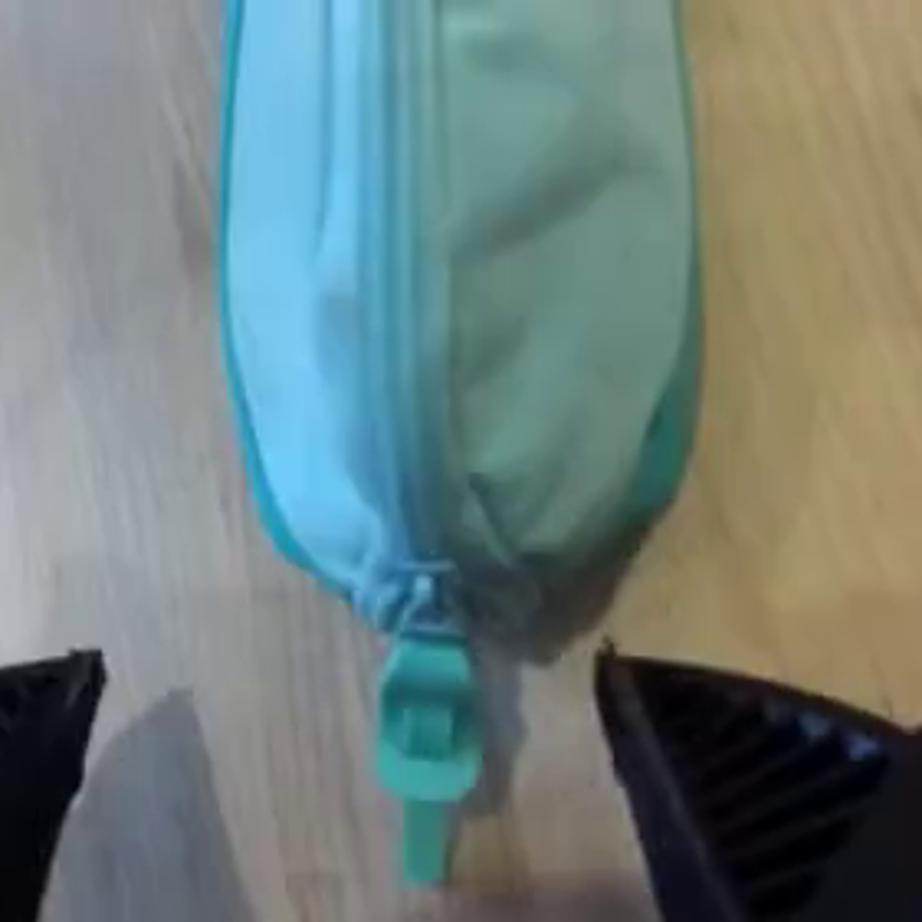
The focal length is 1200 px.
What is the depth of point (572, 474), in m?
0.178
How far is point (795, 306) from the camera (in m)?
0.229
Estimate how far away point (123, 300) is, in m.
0.260
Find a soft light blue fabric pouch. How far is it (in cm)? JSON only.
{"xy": [461, 198], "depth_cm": 15.6}
